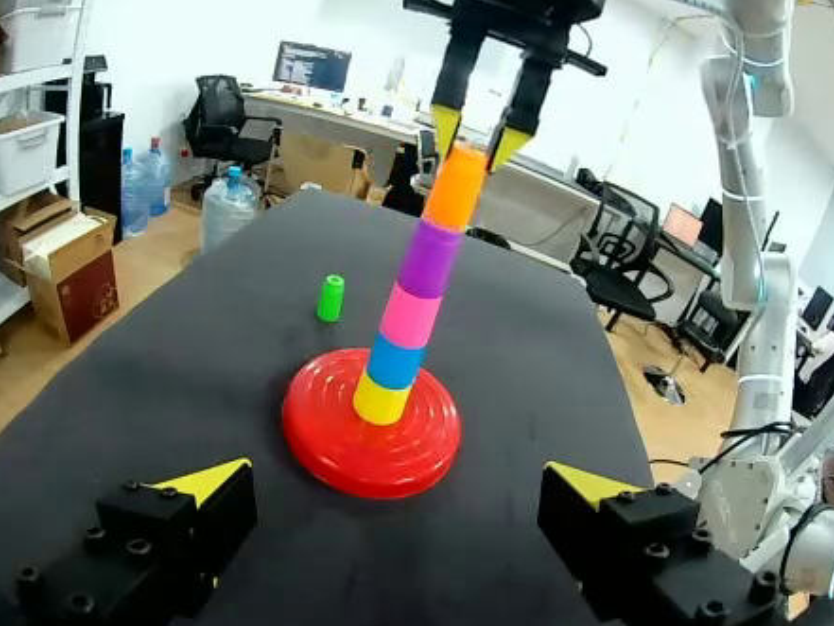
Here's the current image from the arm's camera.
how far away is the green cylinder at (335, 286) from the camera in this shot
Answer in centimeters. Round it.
roughly 48 cm
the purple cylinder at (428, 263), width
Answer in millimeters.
roughly 33 mm
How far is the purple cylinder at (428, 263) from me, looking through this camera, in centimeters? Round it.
roughly 27 cm
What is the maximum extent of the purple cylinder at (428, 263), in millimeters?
roughly 51 mm
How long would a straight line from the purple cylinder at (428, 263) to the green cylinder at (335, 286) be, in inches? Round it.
roughly 9 in
